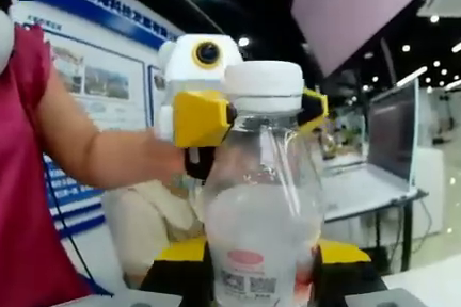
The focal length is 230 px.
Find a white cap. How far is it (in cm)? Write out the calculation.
Pixel: (263, 85)
Opposite edges: (263, 61), (263, 114)
Apparent size = 114 - 61 = 53 px
True size ≈ 1.9 cm
Depth = focal length · true size / apparent size = 230 · 1.9 / 53 = 8.2 cm
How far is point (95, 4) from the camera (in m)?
1.143
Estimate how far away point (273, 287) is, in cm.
8.0
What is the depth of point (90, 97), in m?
1.172
